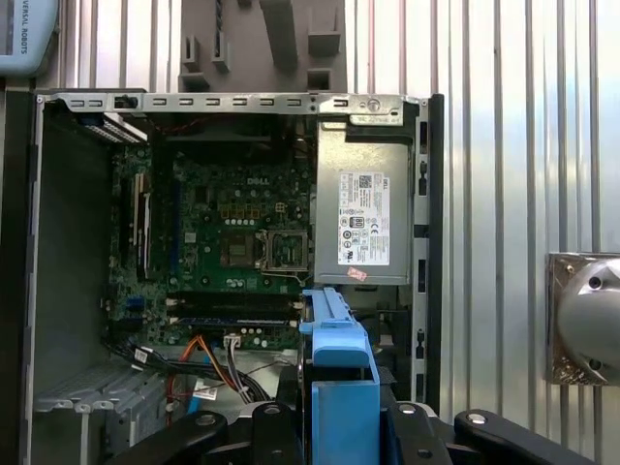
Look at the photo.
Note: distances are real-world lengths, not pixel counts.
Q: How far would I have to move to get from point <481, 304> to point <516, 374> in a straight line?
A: ~9.7cm.
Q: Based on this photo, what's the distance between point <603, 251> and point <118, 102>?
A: ~56.6cm.
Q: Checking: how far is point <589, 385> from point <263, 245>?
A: ~43.7cm.
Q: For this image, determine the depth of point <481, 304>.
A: ~47.8cm.
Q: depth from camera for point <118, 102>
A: ~31.4cm.
